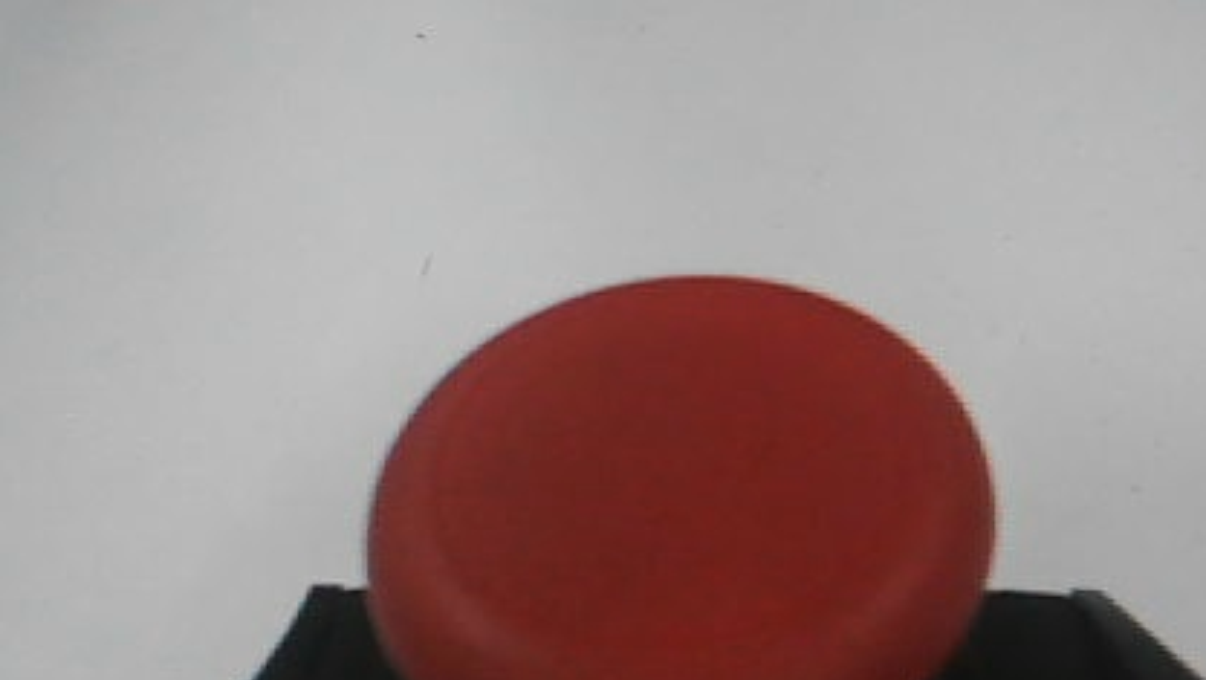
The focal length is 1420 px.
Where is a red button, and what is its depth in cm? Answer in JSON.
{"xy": [678, 542], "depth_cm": 8.5}
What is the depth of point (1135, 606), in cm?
15.0
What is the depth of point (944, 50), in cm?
22.8
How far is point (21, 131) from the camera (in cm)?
23.9
